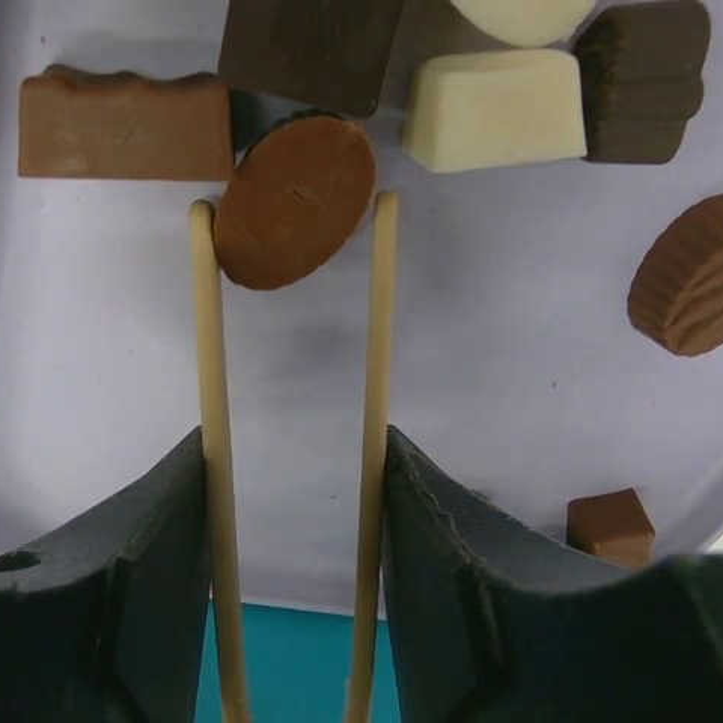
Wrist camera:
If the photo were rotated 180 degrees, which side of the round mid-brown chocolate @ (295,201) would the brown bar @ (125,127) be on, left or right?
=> Right.
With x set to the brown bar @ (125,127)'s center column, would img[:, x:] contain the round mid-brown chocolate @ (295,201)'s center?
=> Yes.
